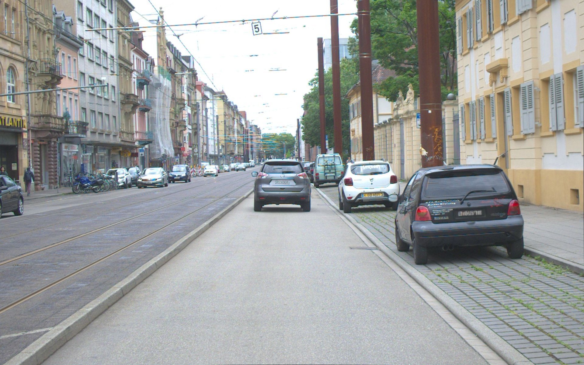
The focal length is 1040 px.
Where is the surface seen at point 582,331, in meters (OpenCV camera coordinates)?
(2.51, 1.30, 8.95)

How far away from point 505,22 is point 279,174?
8171 millimetres

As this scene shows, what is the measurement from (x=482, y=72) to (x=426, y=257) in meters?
22.3

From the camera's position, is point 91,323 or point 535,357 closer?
point 535,357

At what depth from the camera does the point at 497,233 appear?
1465 cm

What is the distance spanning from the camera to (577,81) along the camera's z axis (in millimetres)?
24152

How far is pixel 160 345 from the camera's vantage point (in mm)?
8713

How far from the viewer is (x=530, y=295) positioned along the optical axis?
11.3m

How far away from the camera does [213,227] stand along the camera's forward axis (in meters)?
23.3

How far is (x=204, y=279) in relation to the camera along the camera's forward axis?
1356cm

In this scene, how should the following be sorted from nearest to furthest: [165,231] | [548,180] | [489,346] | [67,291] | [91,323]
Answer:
[489,346] < [91,323] < [67,291] < [165,231] < [548,180]

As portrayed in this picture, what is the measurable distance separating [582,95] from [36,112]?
161 ft

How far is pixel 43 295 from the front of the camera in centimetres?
1160

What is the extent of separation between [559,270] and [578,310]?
3.36 meters

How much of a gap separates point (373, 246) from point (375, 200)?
12.1 metres

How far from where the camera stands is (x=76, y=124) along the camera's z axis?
258ft

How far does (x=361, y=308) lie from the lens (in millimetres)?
10900

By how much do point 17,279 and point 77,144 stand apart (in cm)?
6825

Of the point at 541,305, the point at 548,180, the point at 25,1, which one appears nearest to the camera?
the point at 541,305

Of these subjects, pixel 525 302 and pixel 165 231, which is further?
pixel 165 231

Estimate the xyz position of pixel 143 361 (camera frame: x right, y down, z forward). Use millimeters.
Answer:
(-1117, 1389, 7963)

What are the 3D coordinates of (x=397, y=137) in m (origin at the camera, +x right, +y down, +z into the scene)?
(7.54, -2.93, 73.45)
